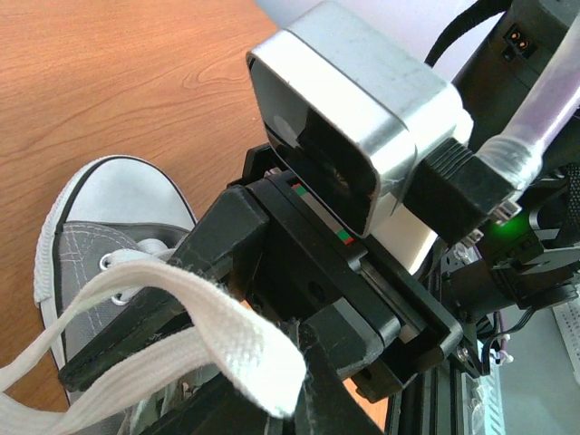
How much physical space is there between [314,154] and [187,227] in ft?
0.481

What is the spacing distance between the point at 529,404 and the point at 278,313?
471 mm

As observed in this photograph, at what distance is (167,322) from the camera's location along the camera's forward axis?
111 millimetres

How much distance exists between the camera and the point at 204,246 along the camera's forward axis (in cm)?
11.1

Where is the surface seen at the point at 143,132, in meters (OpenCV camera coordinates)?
(-0.112, -0.068, 0.277)

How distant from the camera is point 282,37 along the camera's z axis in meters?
0.076

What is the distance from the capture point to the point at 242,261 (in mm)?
126

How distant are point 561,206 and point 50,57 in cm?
34.1

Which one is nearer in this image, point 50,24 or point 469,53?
point 50,24

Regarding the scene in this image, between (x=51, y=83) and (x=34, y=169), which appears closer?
(x=34, y=169)

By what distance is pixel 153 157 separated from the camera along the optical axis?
0.886 feet

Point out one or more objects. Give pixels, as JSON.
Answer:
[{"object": "flat white woven lace", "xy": [208, 331]}]

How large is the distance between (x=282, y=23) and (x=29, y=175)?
22.77 inches

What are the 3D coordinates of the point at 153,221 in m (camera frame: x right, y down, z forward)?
(-0.075, 0.001, 0.200)

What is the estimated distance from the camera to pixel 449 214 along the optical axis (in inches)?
2.94

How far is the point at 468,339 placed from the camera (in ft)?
1.310

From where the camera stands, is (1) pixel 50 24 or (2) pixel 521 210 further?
(1) pixel 50 24

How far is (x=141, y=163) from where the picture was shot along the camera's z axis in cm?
21.7
